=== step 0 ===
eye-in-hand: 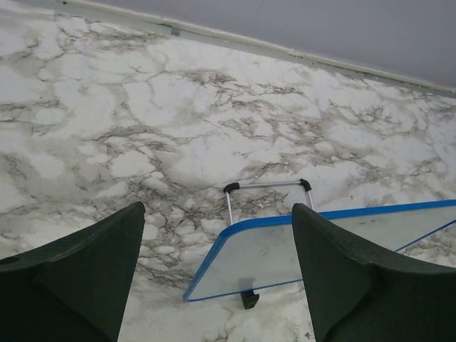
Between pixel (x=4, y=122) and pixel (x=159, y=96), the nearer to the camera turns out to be pixel (x=4, y=122).
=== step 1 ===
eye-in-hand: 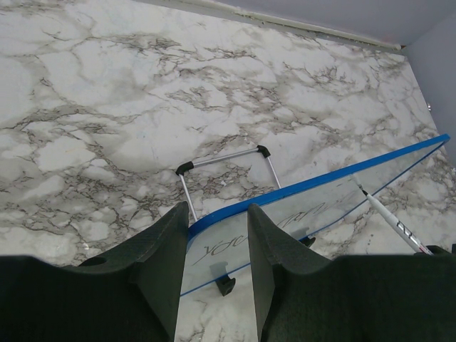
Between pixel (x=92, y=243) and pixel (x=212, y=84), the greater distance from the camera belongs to pixel (x=212, y=84).
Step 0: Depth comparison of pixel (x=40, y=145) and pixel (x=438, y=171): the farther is pixel (x=438, y=171).
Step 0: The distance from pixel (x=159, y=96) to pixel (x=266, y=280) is 12.4 inches.
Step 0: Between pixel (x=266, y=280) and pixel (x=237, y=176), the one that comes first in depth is pixel (x=266, y=280).
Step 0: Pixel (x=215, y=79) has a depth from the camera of 19.4 inches.
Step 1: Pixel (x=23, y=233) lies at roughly 11.1 inches from the camera.
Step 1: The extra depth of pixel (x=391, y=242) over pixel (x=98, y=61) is 5.6 inches.
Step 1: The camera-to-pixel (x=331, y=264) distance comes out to 1.4 inches.
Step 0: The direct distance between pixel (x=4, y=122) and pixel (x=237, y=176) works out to 12.6 inches.
